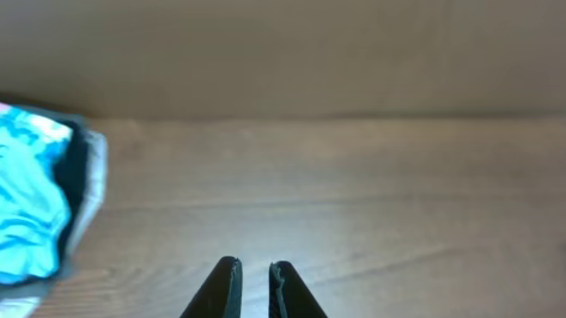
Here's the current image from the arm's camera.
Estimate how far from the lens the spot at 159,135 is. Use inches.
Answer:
25.5 in
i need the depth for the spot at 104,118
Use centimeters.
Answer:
63.5 cm
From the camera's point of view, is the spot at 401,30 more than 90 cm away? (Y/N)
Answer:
N
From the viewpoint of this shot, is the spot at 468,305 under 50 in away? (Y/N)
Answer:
Y
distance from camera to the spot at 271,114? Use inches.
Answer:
27.4 in
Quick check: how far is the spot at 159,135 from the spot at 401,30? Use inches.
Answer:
16.3 in
